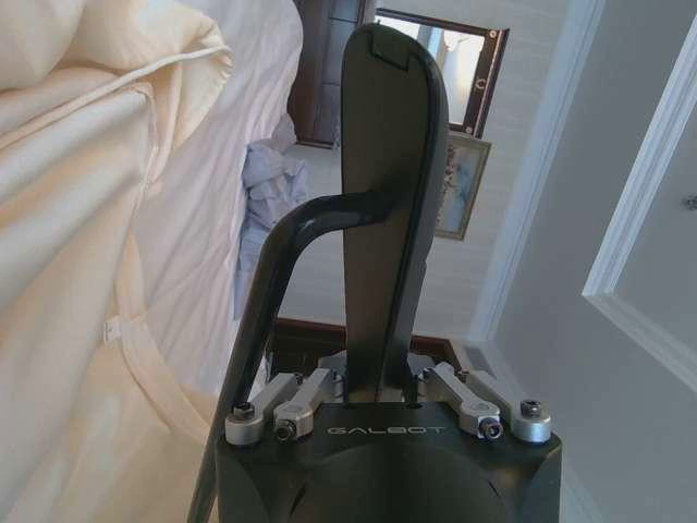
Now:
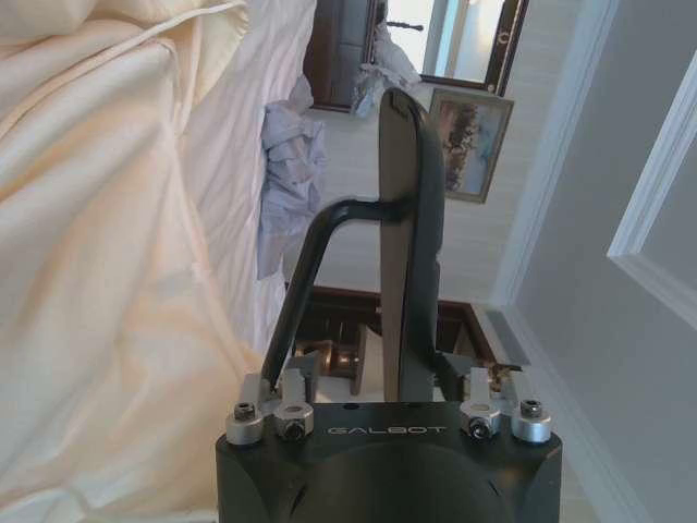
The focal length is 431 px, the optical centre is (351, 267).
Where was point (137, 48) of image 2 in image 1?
[109, 96]
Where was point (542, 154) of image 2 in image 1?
[518, 194]
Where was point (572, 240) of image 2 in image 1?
[548, 278]
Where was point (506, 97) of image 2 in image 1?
[484, 139]
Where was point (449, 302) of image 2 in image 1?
[427, 337]
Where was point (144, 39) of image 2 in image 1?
[117, 87]
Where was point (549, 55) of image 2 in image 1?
[523, 101]
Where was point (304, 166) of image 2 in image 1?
[285, 204]
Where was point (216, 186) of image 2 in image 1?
[192, 229]
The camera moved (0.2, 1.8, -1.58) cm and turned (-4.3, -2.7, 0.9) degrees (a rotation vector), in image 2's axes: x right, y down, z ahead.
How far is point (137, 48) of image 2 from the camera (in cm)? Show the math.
In image 1: (109, 96)
Lens distortion: small
Corrected for the turn = (109, 96) rotated by (4.3, 2.7, -0.9) degrees = (125, 66)
Disparity in y = 66 - 48 = 18 px
Pixels from centre = 66 - 267 = -201 px
Depth = (focal length · move down - pixels from centre · move ahead) / disparity = (431 · 1.8 - (-201) · (-1.58)) / 18 = (775.8 - 317.58) / 18 = 458.22 / 18 = 25.5 cm
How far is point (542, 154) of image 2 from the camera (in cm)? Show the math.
In image 1: (518, 194)
Lens distortion: small
Corrected for the turn = (518, 194) rotated by (4.3, 2.7, -0.9) degrees = (543, 156)
Disparity in y = 156 - 154 = 2 px, too small to triangulate
Estimated depth ≈ 335.0 cm
